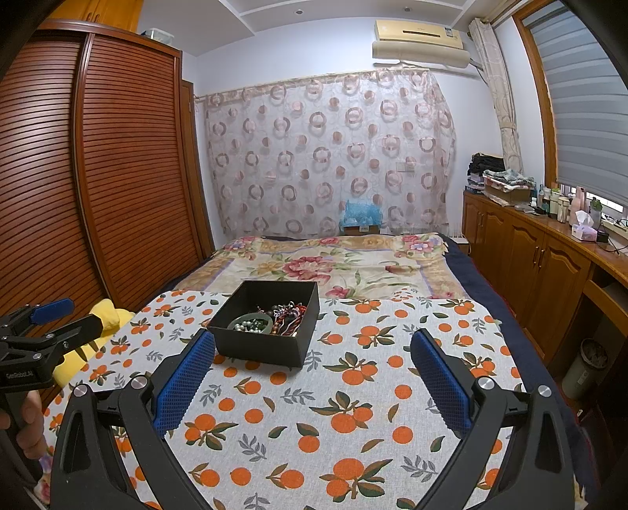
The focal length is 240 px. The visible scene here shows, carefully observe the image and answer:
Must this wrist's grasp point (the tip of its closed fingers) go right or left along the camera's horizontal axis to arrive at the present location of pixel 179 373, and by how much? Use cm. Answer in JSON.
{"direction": "left", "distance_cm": 4.8}

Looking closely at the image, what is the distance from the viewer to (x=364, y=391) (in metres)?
0.24

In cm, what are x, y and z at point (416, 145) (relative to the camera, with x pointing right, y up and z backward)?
(89.6, 103.0, -177.0)

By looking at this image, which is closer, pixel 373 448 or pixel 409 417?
pixel 373 448

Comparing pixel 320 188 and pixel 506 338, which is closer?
pixel 506 338

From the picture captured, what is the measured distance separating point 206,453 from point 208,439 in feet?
0.06

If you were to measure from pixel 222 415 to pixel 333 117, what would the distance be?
217.2 centimetres

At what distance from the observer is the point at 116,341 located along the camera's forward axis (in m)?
0.34

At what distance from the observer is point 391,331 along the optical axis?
331mm

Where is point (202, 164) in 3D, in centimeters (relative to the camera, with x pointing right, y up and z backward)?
(-108.8, 99.3, -206.9)

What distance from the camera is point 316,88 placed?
1.72 metres

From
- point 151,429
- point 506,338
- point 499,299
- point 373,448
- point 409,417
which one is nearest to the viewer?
point 151,429

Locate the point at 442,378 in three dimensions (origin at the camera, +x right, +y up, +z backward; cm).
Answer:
(4.7, -4.1, -7.1)

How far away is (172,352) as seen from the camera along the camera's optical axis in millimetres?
323

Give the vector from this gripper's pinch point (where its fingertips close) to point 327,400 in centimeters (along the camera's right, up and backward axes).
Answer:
(1.6, -11.6, -11.2)

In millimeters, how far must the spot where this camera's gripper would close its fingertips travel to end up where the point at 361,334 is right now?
226

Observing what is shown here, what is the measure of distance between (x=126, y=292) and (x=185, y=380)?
1.08 metres

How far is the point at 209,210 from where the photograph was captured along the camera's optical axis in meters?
2.25

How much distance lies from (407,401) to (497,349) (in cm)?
16.0

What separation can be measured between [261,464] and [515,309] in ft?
5.39

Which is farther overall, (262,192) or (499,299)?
(262,192)

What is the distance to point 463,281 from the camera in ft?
3.05

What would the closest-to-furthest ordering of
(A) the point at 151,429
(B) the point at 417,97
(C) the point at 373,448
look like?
(A) the point at 151,429
(C) the point at 373,448
(B) the point at 417,97

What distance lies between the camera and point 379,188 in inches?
79.46

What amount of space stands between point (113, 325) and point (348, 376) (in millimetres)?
701

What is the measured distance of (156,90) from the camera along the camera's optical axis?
2.733 ft

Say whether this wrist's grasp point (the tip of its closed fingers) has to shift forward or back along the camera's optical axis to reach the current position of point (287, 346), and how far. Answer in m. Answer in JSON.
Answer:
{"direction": "forward", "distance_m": 0.145}
